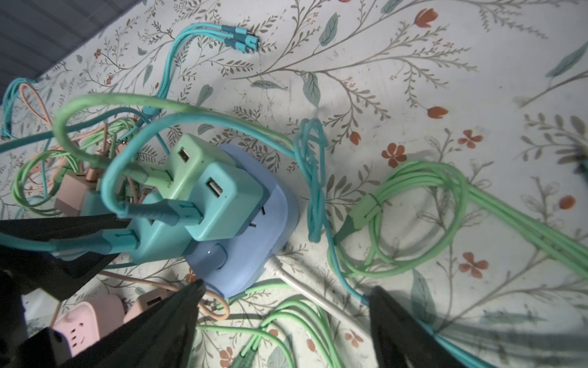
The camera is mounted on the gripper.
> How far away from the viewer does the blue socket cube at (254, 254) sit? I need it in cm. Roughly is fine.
15 cm
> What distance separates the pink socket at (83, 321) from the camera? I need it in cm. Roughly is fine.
21 cm
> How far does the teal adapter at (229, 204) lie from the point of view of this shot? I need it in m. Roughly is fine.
0.12 m
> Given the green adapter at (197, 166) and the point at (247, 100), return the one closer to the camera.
The green adapter at (197, 166)
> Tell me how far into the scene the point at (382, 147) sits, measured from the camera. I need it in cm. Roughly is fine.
16 cm
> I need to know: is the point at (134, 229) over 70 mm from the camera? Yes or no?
Yes
